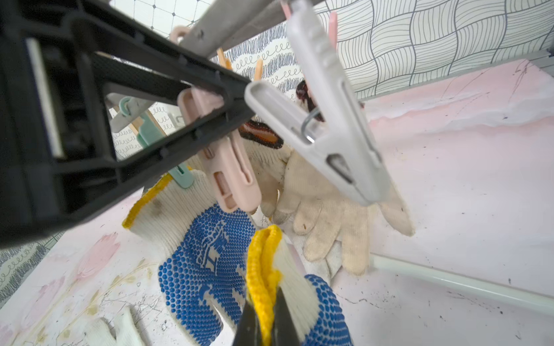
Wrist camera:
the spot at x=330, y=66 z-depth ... 6.4 centimeters.
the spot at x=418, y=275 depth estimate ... 25.2 centimeters.
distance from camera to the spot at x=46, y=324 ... 39.9 centimeters.
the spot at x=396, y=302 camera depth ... 24.3 centimeters.
